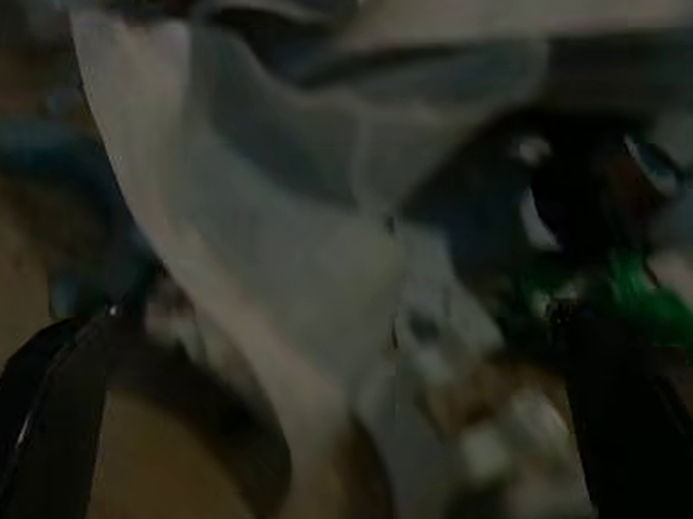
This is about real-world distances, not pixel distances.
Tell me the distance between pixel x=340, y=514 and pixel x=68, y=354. ~9.1 cm
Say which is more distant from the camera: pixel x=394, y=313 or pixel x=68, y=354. pixel x=394, y=313
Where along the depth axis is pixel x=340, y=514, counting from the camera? ~15.7 cm
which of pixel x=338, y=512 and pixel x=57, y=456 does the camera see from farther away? pixel x=338, y=512
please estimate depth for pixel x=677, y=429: ~7.9 cm
